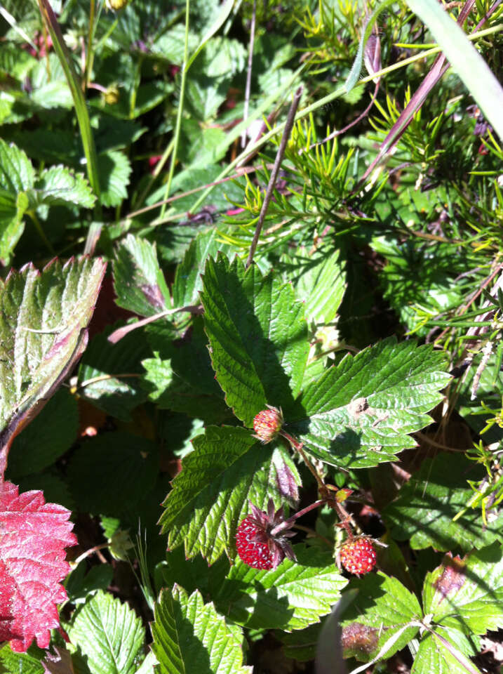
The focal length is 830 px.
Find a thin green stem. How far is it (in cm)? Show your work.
Position in the image: (323, 102)
Edges: (152, 223), (500, 24)
Size in pixels = sqrt((500 - 152)^2 + (223 - 24)^2) = 401 px
True size: about 13.0 cm
Depth = focal length * true size / size in pixels = 830 * 13.0 / 401 = 26.9 cm
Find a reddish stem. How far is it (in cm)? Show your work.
Position in the image: (296, 516)
Edges: (271, 533), (325, 498)
Size in pixels = sqrt((325 - 271)^2 + (533 - 498)^2) = 64 px
True size: about 2.0 cm
Depth = focal length * true size / size in pixels = 830 * 2.0 / 64 = 25.9 cm
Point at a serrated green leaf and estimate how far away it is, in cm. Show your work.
Position in the image: (253, 337)
Edges: (235, 260), (271, 404)
Size in pixels = sqrt((271 - 235)^2 + (404 - 260)^2) = 148 px
True size: about 4.9 cm
Depth = focal length * true size / size in pixels = 830 * 4.9 / 148 = 27.5 cm
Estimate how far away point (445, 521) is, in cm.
29.5
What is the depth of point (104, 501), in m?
0.324
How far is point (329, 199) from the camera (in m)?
0.290
